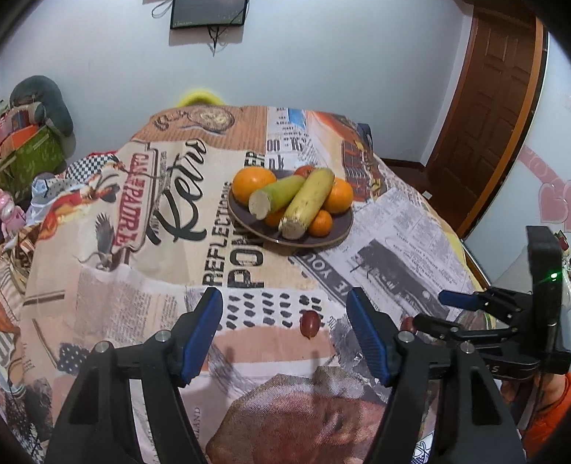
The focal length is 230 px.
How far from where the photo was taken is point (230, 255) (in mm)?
272

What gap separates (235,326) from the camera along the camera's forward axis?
0.21m

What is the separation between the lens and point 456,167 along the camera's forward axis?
1.59 metres

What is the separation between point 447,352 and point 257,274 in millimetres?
218

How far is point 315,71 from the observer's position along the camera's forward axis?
1.16 meters

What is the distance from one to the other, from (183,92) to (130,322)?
131.1 cm

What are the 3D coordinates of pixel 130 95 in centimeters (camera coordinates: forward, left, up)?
(89.9, 89.7, 79.2)

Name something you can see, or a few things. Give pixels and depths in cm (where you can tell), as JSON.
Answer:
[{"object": "dark round plate", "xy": [336, 231], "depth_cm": 31.7}, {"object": "dark wall panel", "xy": [209, 9]}, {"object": "newspaper-print cloth", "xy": [137, 253], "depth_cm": 23.3}, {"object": "brown door", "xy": [495, 117]}, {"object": "grey cushion", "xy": [45, 105]}]

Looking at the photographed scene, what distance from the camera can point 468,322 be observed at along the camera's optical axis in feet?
0.79

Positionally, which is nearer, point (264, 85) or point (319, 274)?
point (319, 274)

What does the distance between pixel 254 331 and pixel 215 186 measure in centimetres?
25.8

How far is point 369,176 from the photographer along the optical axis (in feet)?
1.53

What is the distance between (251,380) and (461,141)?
228.0cm

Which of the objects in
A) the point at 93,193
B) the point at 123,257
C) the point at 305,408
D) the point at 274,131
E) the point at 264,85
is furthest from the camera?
the point at 264,85

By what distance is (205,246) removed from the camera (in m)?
0.27

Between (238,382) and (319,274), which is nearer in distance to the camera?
(238,382)

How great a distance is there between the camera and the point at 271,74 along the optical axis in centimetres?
111.2

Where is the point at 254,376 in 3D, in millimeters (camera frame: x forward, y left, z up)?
(169, 27, -127)
